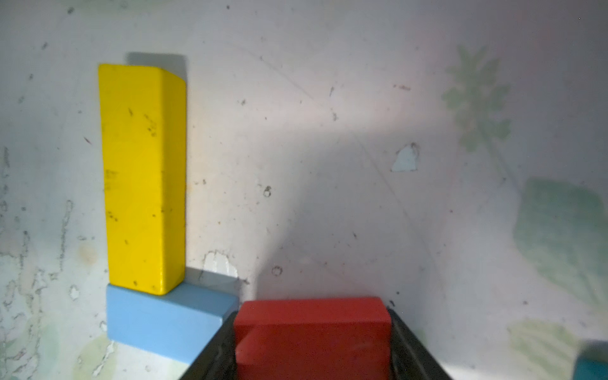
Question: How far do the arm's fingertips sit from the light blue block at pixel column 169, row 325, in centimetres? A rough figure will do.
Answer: The gap is 6 cm.

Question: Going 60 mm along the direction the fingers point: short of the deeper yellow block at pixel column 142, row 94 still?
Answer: no

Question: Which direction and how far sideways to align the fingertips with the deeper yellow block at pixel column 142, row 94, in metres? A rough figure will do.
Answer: 0.06 m to the left to line up with the deeper yellow block at pixel column 142, row 94.

